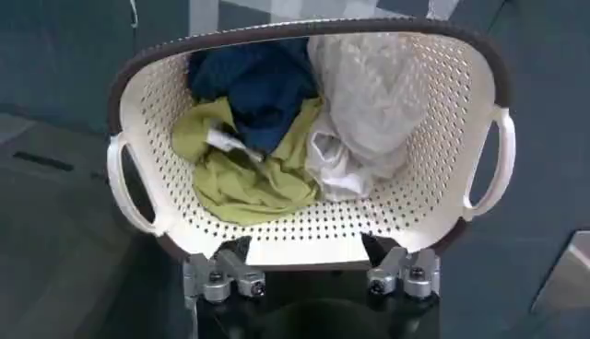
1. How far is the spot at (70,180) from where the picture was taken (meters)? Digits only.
0.483
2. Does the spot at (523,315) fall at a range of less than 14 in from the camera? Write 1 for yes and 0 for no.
0
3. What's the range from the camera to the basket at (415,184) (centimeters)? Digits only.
46.4
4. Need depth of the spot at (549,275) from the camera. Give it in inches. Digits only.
28.6
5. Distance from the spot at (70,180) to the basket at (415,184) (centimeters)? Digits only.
54.4
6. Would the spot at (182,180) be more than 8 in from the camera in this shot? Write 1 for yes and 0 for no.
1
